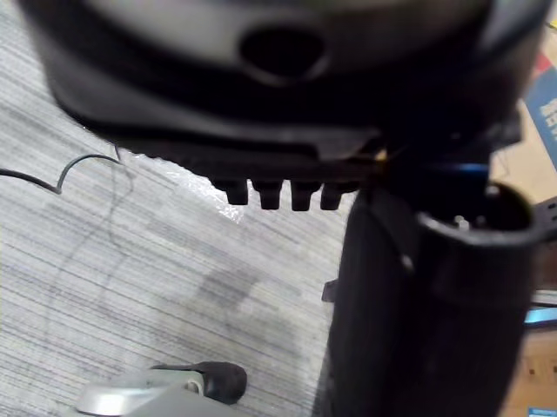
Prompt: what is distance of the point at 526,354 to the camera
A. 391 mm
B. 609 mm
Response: A

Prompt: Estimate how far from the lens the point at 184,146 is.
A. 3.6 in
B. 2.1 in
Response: B

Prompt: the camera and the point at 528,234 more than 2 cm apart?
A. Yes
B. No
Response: A

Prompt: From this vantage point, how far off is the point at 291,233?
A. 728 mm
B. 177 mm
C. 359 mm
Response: A

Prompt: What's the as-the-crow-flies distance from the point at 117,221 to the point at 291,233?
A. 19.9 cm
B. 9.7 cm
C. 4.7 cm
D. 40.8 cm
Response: D

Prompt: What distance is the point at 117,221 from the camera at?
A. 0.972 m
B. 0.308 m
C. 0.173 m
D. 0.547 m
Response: D

